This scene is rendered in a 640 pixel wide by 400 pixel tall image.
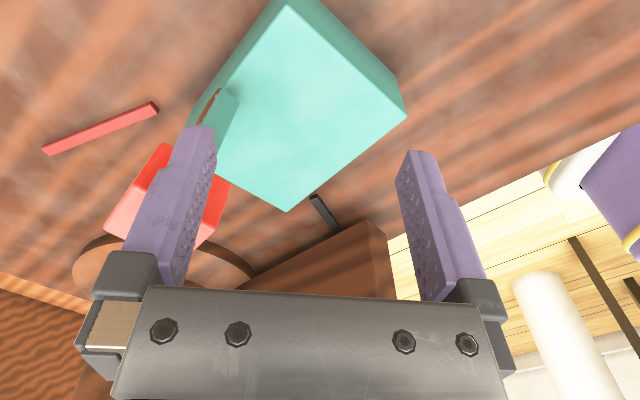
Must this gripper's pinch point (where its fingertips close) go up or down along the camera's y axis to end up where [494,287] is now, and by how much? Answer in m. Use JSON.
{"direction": "down", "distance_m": 0.039}

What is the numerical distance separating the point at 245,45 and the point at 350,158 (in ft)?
0.36

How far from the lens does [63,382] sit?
3.703 feet

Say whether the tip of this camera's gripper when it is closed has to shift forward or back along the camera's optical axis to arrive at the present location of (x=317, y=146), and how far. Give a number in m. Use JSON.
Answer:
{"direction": "forward", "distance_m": 0.134}

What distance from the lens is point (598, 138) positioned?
33.6cm

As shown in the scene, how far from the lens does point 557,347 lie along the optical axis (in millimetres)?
1738

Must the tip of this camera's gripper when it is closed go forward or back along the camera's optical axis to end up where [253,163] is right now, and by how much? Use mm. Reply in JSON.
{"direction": "forward", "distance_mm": 146}

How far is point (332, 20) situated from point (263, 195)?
0.15m

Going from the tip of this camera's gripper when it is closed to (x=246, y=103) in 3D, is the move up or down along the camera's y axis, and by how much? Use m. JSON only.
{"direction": "up", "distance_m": 0.049}

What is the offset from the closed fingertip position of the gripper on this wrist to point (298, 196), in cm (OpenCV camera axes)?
(-1.6, 1.3, 17.5)

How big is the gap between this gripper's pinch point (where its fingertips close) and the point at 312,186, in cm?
16.6

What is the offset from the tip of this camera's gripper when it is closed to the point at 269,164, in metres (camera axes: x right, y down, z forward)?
(-0.037, -0.012, 0.147)

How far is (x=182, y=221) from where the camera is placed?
0.298ft

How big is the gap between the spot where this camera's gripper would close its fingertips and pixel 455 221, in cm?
5.5

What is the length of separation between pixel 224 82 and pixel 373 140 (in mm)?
112

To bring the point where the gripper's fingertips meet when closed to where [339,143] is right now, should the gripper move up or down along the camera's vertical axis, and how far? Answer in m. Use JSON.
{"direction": "up", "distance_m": 0.026}

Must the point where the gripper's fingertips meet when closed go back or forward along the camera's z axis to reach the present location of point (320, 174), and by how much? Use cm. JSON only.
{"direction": "forward", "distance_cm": 15.6}

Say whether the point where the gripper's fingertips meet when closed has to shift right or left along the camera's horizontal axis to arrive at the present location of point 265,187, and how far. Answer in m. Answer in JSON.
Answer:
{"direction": "left", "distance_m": 0.043}

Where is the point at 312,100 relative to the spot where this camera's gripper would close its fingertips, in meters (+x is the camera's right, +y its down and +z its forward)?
(-0.002, -0.051, 0.106)

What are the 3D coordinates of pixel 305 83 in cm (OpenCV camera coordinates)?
(-0.9, -7.6, 22.6)
